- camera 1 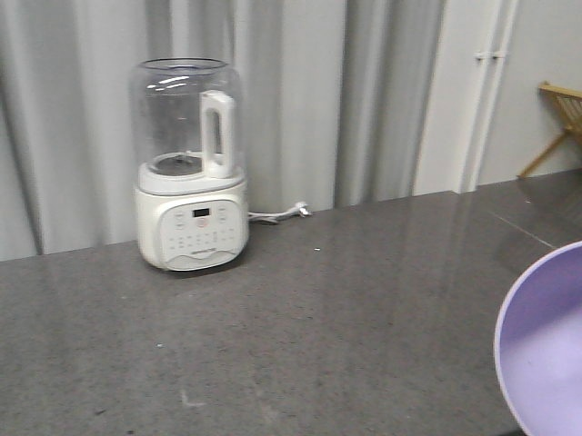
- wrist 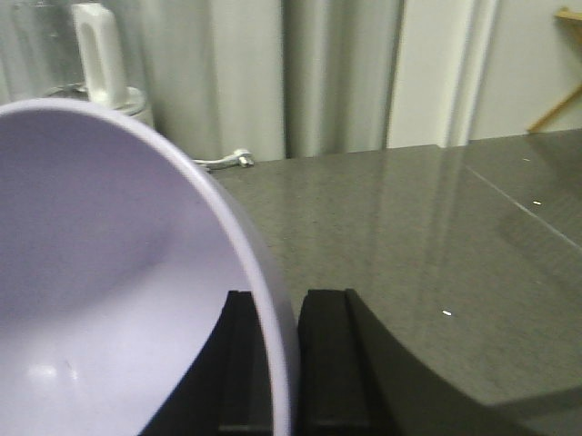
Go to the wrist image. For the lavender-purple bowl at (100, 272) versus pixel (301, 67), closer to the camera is the lavender-purple bowl at (100, 272).
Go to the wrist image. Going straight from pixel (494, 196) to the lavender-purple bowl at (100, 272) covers 78.6 cm.
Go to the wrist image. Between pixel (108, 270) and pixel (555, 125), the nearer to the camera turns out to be pixel (108, 270).
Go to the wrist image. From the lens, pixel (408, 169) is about 91.3 cm away.
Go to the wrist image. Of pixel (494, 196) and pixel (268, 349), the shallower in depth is pixel (268, 349).
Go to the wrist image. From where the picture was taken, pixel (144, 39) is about 79.8 cm away.
